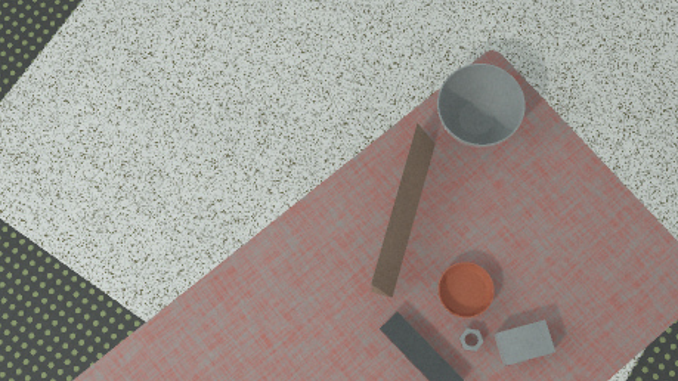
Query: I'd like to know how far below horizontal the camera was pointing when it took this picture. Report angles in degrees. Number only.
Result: 75
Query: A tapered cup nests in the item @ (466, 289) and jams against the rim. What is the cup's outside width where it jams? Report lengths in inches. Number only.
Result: 1.9
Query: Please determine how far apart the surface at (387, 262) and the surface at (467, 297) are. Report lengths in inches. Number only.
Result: 3.3
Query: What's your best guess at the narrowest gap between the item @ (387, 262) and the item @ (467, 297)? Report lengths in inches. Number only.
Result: 1.6
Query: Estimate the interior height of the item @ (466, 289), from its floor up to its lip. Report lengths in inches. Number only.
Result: 0.5
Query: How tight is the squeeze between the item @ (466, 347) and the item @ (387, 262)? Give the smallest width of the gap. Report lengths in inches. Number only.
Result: 2.8
